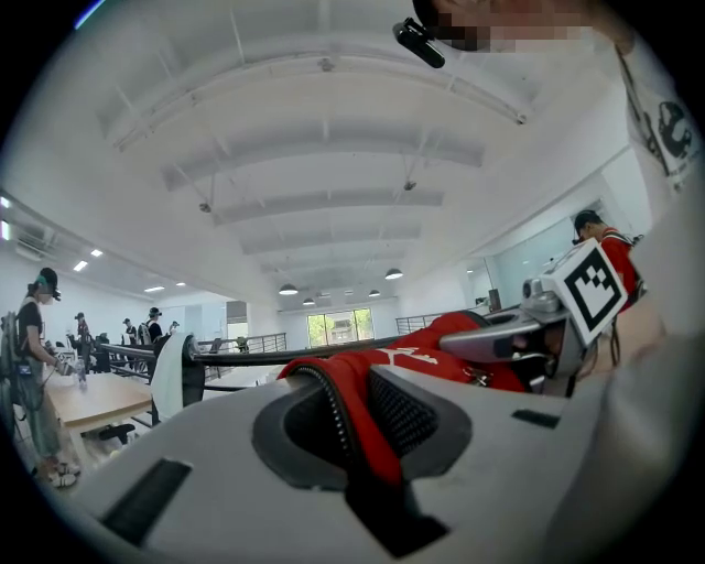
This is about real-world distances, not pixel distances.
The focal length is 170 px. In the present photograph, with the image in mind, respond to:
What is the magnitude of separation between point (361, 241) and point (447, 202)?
271.6cm

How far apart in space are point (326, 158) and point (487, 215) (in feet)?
10.591

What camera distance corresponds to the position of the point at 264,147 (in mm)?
1942

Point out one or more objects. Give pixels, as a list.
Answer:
- backpack (342, 409)

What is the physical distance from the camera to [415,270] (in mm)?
5998

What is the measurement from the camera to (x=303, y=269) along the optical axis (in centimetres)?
610.1

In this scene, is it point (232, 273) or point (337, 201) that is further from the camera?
point (232, 273)

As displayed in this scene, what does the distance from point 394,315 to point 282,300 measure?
5433 mm

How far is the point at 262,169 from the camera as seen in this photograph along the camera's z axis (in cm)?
237.0

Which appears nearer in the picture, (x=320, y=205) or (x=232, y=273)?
(x=320, y=205)

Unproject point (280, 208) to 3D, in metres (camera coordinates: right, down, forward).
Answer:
(-1.658, -1.654, 3.388)

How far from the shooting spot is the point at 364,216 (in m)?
4.234

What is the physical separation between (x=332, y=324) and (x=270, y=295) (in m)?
3.101

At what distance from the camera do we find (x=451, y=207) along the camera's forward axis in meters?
3.614

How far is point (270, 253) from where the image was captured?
17.237 feet

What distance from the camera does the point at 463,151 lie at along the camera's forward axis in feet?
7.466

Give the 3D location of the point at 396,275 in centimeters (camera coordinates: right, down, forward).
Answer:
(121.9, -17.6, 473.0)

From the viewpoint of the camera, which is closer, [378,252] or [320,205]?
[320,205]
